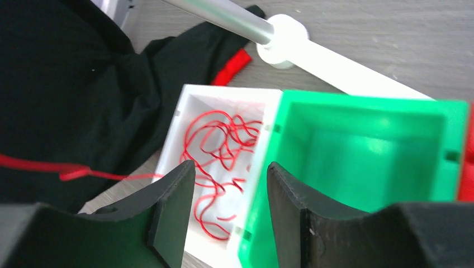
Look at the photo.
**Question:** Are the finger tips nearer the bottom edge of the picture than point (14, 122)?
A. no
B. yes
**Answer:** B.

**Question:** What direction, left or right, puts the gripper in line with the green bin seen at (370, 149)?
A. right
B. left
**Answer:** A.

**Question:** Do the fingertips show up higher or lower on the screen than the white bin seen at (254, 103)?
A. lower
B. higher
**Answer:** A.

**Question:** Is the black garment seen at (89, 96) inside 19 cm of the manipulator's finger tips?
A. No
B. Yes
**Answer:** A.

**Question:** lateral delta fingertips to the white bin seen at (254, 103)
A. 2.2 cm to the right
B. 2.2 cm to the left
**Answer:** A.

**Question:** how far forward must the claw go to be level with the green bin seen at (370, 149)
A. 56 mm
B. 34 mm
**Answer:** A.

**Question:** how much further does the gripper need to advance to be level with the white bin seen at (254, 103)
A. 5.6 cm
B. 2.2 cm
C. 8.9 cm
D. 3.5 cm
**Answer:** C.

